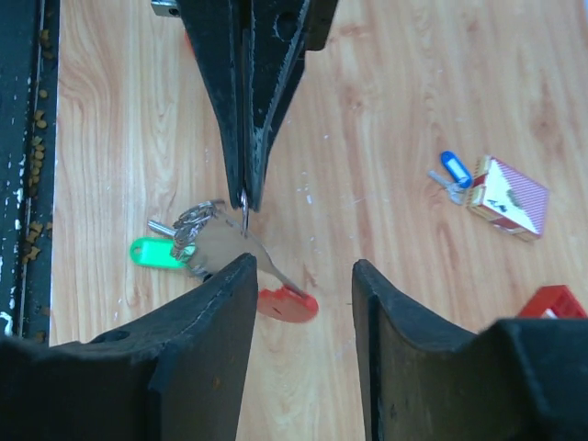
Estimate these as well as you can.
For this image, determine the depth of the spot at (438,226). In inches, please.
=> 16.3 inches
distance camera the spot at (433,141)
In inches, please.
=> 17.2 inches
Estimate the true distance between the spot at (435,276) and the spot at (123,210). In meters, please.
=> 0.301 meters
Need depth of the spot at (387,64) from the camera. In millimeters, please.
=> 443 millimeters
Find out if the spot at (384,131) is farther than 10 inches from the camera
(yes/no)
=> Yes
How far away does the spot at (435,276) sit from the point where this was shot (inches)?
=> 15.7 inches
